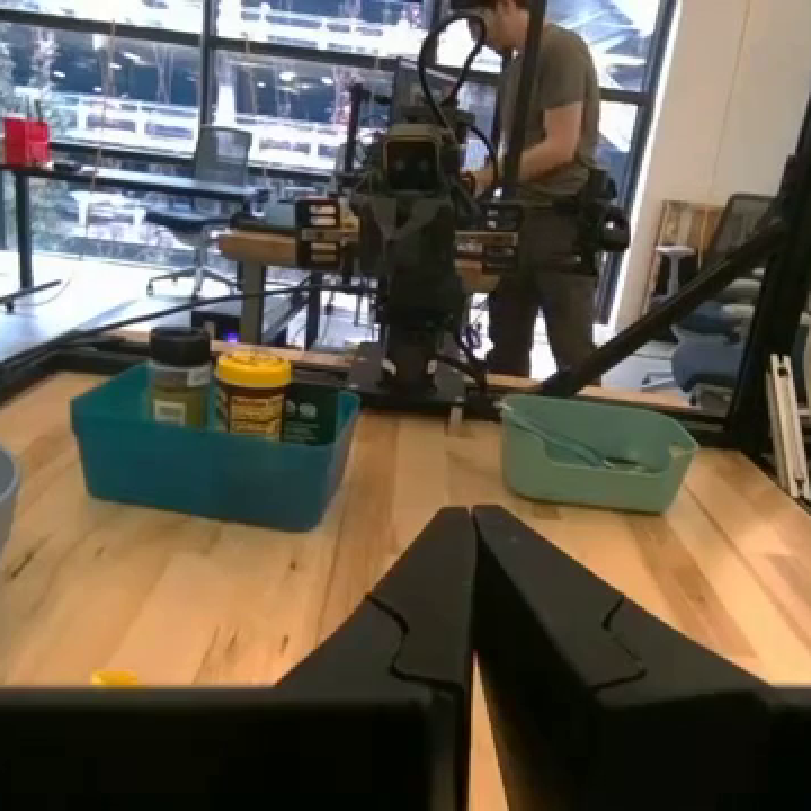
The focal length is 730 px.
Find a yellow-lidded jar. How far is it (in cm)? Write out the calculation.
Position in the image: (255, 372)
Opposite edges: (243, 432), (257, 352)
Apparent span = √((257 - 243)² + (432 - 352)²) = 81 px
Real span ≈ 5.3 cm
Depth = focal length × real span / apparent span = 730 × 5.3 / 81 = 47.8 cm
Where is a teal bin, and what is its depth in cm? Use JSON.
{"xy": [640, 438], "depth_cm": 66.0}
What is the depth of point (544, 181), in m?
1.976
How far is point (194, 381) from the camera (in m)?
0.538
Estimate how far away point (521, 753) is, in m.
0.079
